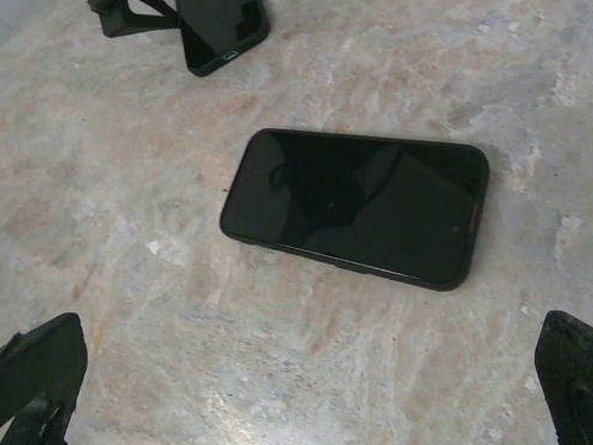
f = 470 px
What lateral offset do the fingertips have to make up to be aligned with the black phone case near [465, 267]?
right 0.071 m
How far does the TCP still need to travel forward to reach the level of the black phone case near [465, 267]?
0.101 m
